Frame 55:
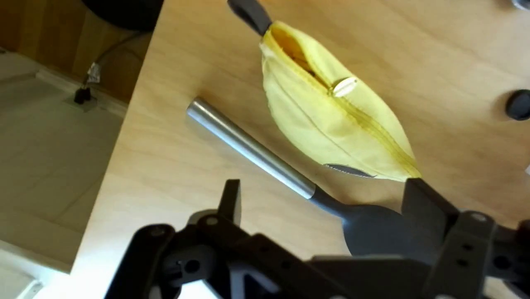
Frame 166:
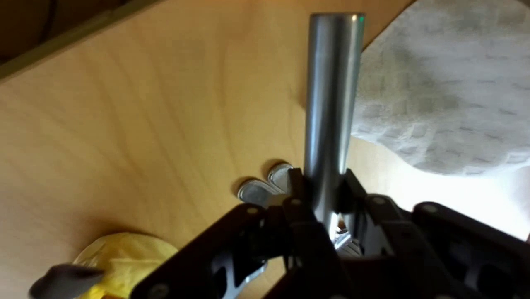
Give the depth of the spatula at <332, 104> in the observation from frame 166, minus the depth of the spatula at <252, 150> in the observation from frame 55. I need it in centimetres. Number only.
-18.0
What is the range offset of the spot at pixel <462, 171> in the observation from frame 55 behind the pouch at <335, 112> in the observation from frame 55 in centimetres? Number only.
7.3
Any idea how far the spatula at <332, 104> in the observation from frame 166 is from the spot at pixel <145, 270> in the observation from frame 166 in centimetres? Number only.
16.4
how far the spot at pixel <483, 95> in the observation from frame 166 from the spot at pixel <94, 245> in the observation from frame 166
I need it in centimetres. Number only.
27.9
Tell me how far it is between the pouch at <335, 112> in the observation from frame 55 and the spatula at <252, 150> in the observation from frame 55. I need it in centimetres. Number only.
9.0
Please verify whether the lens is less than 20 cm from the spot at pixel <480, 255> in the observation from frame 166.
Yes.
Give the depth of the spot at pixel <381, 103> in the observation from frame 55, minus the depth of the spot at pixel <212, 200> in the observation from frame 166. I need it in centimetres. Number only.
3.8
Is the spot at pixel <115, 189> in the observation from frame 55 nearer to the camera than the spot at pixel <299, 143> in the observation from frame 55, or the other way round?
spot at pixel <299, 143> in the observation from frame 55
